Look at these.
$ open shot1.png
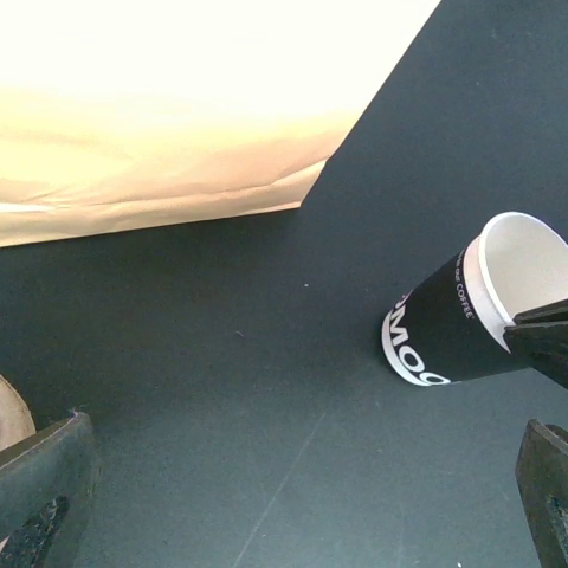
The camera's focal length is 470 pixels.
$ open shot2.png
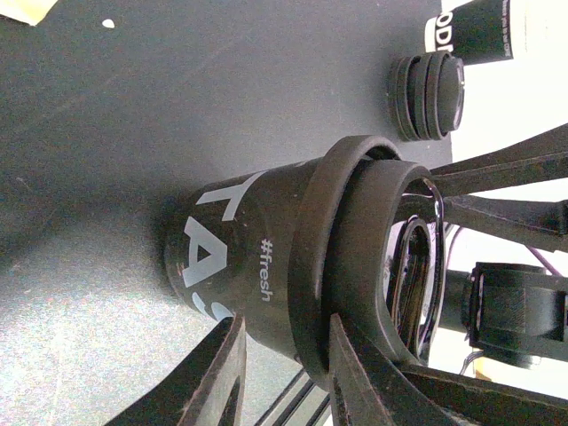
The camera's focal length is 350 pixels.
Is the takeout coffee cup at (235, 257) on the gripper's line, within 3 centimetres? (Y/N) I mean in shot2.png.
Y
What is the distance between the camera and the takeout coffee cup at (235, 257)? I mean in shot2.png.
11.5 centimetres
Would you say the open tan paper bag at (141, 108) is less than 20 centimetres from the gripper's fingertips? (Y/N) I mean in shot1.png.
Y
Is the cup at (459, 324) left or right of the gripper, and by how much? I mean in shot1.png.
right by 7.8 centimetres
